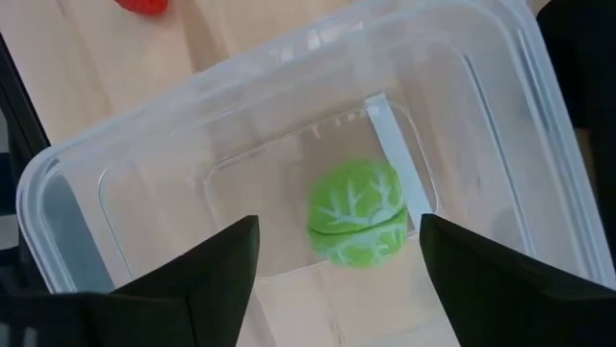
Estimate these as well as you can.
Q1. Out of the tupperware located at (x=144, y=153) and the green cabbage located at (x=356, y=224), which is closer to the end effector? Tell me briefly.
A1. Nearer: the green cabbage

